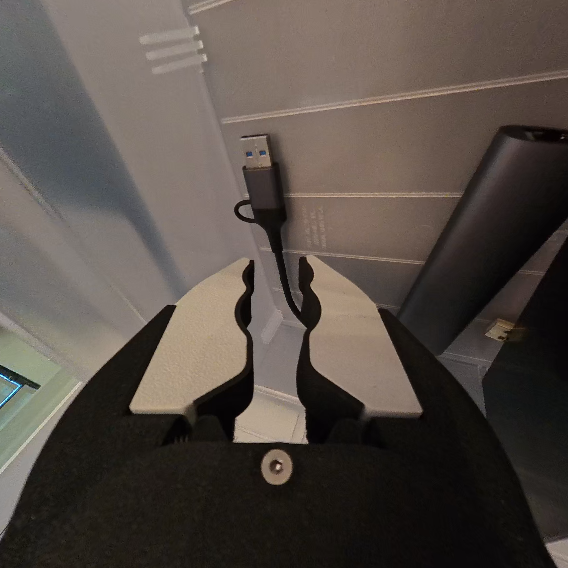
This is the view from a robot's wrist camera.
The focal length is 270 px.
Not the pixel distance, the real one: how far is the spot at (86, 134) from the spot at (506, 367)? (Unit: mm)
Around 249 mm, point to point.
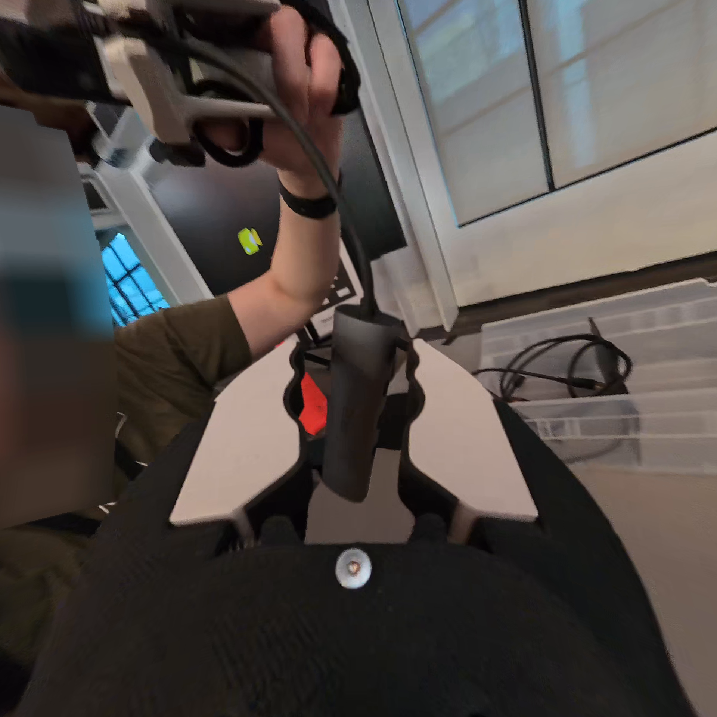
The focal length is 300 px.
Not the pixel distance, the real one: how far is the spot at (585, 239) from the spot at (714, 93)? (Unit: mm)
Around 881 mm, point to point.
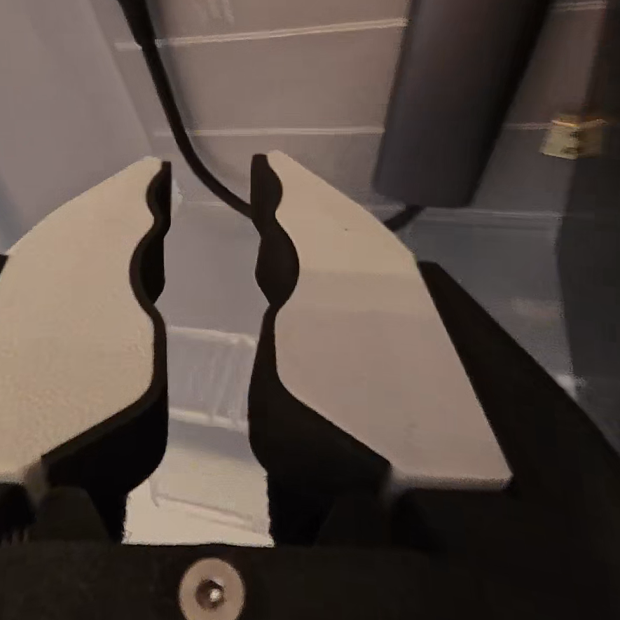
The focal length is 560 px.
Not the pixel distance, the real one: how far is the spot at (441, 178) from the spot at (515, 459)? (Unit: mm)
Around 102 mm, point to point.
